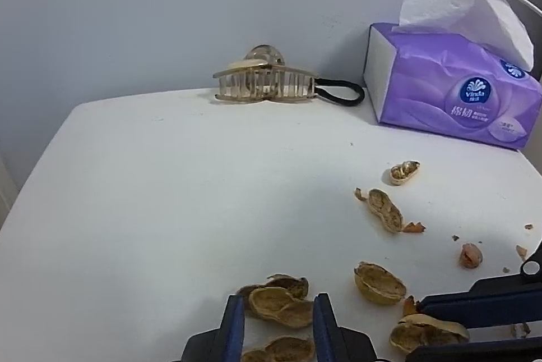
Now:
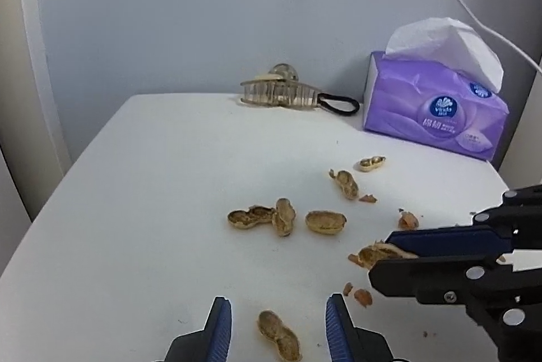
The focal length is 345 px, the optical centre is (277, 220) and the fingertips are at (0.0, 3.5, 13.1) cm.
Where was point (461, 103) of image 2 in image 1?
[495, 86]
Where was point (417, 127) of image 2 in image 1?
[445, 117]
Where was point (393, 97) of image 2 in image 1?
[417, 82]
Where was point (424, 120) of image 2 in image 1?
[453, 108]
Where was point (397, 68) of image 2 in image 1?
[418, 44]
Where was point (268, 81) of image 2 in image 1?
[248, 69]
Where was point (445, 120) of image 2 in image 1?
[476, 107]
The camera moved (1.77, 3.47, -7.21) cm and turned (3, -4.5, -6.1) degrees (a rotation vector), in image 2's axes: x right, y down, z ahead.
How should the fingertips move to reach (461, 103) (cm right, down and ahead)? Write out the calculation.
Same point in image 1: (495, 86)
Lens distortion: too large to triangulate
Estimated depth ≈ 25.9 cm
Right of the camera ≈ 16.1 cm
Down from the camera ≈ -10.2 cm
Offset = (right, down, depth) - fingertips = (16.1, -10.2, 25.9) - (0.0, 3.5, 13.1) = (16.1, -13.7, 12.8) cm
Between the fingers? no
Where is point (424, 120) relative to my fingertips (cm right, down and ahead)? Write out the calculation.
Same point in image 1: (453, 108)
Lens distortion: too large to triangulate
Estimated depth ≈ 27.7 cm
Right of the camera ≈ 13.1 cm
Down from the camera ≈ -8.9 cm
Offset = (right, down, depth) - fingertips = (13.1, -8.9, 27.7) - (0.0, 3.5, 13.1) = (13.1, -12.4, 14.6) cm
Between the fingers? no
